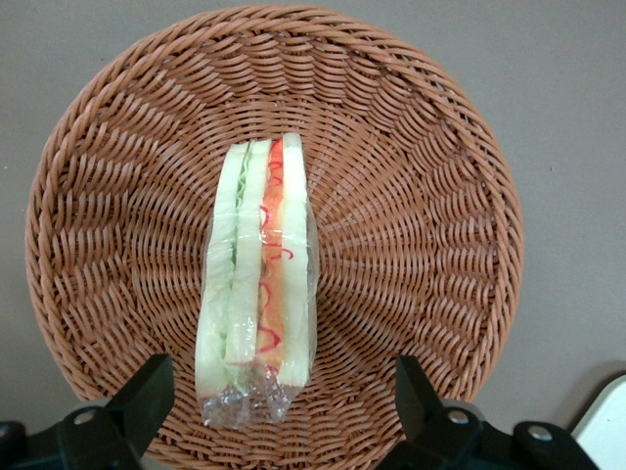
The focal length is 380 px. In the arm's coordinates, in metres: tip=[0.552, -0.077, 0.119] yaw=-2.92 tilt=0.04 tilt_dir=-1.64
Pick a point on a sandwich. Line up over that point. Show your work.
Sandwich: pixel (257, 284)
Where the gripper would land: (287, 361)
Gap right in the picture: about -0.013 m
Gap up in the picture: about 0.032 m
Picture right, in the arm's axes = (cos(yaw), sin(yaw)) = (cos(-2.92), sin(-2.92)) = (-0.976, -0.220)
Picture up, in the arm's axes = (-sin(yaw), cos(yaw)) = (0.220, -0.976)
Move = gap right * picture right + gap up * picture up = -0.013 * (-0.976, -0.220) + 0.032 * (0.220, -0.976) = (0.020, -0.028) m
New position = tip + move = (0.552, -0.077) + (0.020, -0.028) = (0.572, -0.105) m
Distance to move = sqrt(0.020^2 + (-0.028)^2) = 0.034 m
Lined up to begin with (within 0.02 m)? 0.034 >= 0.02, so no
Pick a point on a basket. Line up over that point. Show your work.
Basket: pixel (429, 246)
Where the gripper would land: (287, 361)
Gap right in the picture: about 0.094 m
Gap up in the picture: about 0.034 m
Picture right, in the arm's axes = (cos(yaw), sin(yaw)) = (cos(-2.92), sin(-2.92)) = (-0.976, -0.220)
Picture up, in the arm's axes = (-sin(yaw), cos(yaw)) = (0.220, -0.976)
Move = gap right * picture right + gap up * picture up = 0.094 * (-0.976, -0.220) + 0.034 * (0.220, -0.976) = (-0.084, -0.054) m
New position = tip + move = (0.552, -0.077) + (-0.084, -0.054) = (0.468, -0.131) m
Distance to move = sqrt((-0.084)^2 + (-0.054)^2) = 0.100 m
Lined up to begin with (within 0.02 m)? 0.100 >= 0.02, so no
